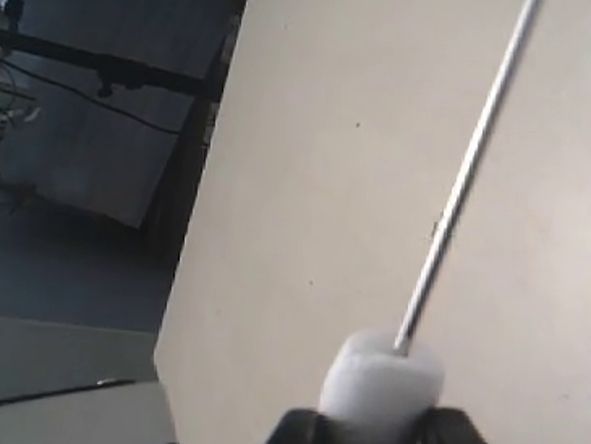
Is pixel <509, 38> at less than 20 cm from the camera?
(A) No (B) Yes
(A) No

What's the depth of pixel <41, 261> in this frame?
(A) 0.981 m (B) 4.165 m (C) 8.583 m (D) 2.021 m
(D) 2.021 m

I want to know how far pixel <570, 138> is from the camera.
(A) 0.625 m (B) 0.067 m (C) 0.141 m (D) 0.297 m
(D) 0.297 m

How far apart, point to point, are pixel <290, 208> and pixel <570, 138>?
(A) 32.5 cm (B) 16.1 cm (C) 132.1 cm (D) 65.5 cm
(A) 32.5 cm

